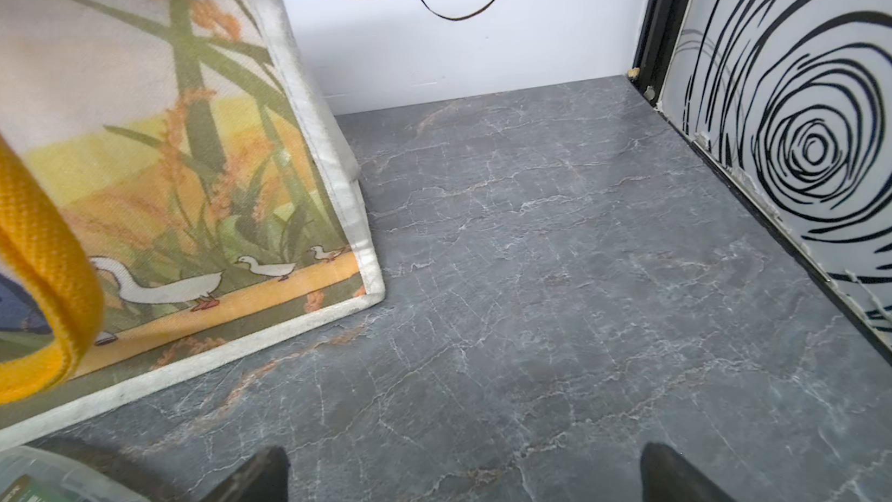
wrist view, fingers at the canvas bag at (131, 72), up or down?
=> up
What lateral offset separates the canvas bag at (131, 72) from the gripper's fingertips? Give it in cm. Number only. Positive means right.
=> -12.4
How far must the end effector move forward until its tips are level with the canvas bag at (131, 72)? Give it in cm. Number only.
=> 8.3
